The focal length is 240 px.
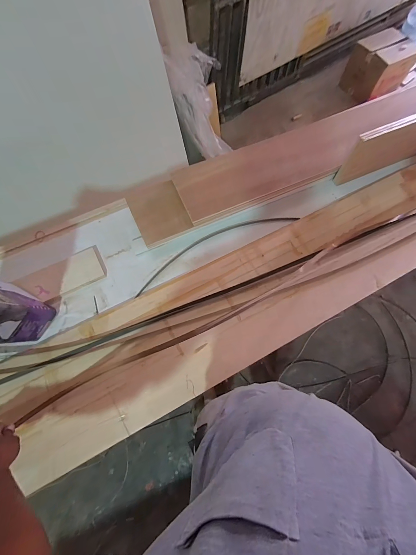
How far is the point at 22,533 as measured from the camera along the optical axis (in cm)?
33.0

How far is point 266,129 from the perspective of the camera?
2012 millimetres

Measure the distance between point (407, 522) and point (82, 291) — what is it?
772 mm

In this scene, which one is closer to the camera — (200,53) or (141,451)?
(141,451)

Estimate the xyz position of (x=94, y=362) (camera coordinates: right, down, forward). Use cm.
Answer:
(-29.9, 22.8, 64.4)

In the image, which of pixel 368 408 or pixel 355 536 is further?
pixel 368 408

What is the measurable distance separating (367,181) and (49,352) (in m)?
1.135

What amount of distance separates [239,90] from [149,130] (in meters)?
1.222

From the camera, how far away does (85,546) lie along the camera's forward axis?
3.616 ft

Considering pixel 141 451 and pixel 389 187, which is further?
pixel 141 451

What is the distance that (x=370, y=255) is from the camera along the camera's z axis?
758 mm

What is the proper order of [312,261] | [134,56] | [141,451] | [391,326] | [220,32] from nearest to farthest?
[312,261] < [134,56] < [141,451] < [391,326] < [220,32]

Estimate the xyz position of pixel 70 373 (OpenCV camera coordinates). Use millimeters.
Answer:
(-358, 255, 636)

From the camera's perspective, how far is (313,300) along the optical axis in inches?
28.45

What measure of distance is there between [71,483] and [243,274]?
1547 mm

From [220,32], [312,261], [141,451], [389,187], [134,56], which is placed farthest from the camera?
[220,32]

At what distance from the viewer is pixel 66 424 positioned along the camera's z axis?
60.3 cm

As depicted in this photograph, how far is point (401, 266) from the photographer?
2.450 feet

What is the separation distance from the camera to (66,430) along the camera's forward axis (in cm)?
59.9

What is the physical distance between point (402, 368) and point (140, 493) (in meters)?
1.599

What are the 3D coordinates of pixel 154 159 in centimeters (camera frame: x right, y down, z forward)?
(-30.2, -65.9, 143.2)

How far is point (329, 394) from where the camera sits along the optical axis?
1.335 meters

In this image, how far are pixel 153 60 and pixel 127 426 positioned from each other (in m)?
1.478
